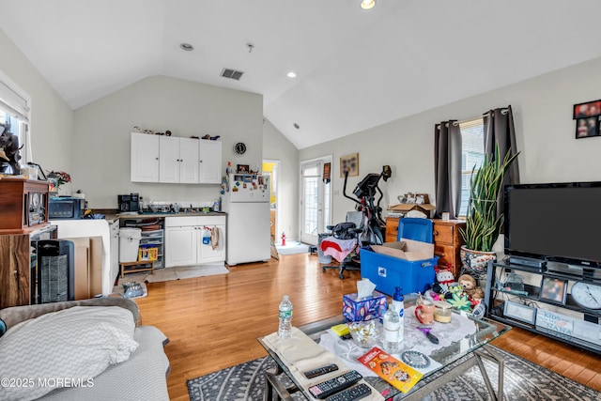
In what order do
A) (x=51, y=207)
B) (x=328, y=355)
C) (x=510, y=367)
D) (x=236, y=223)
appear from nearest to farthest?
(x=328, y=355) → (x=510, y=367) → (x=51, y=207) → (x=236, y=223)

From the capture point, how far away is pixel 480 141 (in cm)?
335

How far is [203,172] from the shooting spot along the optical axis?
15.2 feet

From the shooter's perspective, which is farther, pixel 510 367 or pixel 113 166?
pixel 113 166

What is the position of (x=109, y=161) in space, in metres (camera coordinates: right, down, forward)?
(-2.93, -0.60, 4.27)

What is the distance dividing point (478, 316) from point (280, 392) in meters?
1.50

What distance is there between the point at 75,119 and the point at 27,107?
1.81 metres

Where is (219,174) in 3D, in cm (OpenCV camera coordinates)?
(-138, -45, 476)

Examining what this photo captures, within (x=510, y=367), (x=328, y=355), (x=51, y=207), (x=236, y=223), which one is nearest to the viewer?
(x=328, y=355)

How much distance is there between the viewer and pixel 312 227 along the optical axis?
6.47 meters

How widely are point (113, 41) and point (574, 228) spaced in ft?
15.1

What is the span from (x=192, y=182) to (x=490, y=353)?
4.29 m

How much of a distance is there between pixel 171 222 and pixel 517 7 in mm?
4604

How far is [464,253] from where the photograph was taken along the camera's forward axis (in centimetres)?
301

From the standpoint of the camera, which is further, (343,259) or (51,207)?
(343,259)

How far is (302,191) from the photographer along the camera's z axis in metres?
6.75

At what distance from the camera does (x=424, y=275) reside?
3111mm

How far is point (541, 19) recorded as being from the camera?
7.72ft

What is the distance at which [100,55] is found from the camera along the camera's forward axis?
2988 mm

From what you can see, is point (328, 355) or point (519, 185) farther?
point (519, 185)

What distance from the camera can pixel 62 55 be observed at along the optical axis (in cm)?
266

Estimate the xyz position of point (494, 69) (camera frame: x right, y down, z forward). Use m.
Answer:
(2.03, -1.38, 2.92)

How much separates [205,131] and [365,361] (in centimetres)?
451
